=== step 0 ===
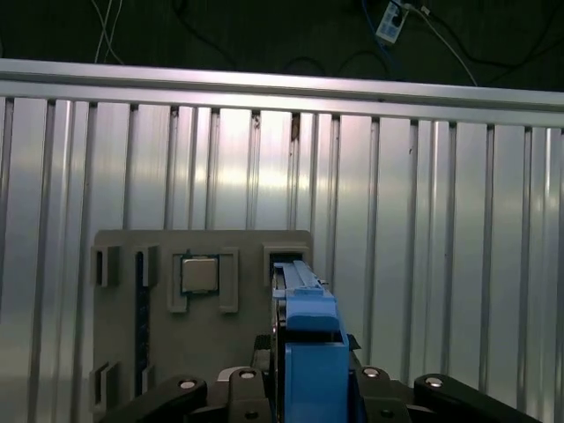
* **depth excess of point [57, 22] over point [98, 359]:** 33.6 inches
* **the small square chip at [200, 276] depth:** 12.7 inches
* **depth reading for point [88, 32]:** 46.4 inches
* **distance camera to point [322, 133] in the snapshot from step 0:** 13.7 inches
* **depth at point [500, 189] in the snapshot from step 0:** 13.9 inches
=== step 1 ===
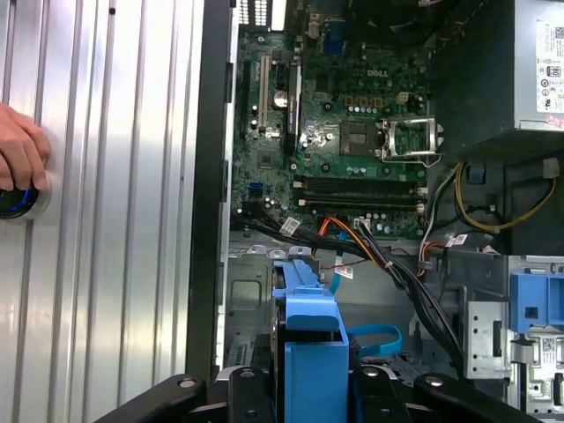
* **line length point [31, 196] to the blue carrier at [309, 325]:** 16.1 inches
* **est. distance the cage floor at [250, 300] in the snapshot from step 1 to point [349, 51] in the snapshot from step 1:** 12.9 inches
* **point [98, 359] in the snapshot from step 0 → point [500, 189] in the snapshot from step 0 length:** 16.9 inches
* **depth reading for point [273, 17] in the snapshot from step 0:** 46.8 inches
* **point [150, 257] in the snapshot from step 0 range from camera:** 12.4 inches
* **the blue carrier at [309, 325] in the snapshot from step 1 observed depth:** 4.7 inches
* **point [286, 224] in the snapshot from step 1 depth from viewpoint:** 13.6 inches
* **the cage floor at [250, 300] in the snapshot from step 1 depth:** 16.7 inches
